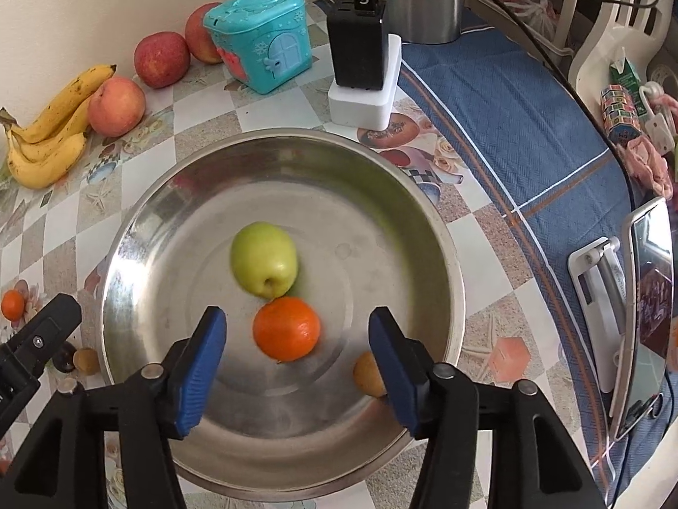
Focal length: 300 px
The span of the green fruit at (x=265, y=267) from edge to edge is 4.2 centimetres.
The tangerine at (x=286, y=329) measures 3.6 centimetres across.
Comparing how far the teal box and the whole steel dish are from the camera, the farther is the teal box.
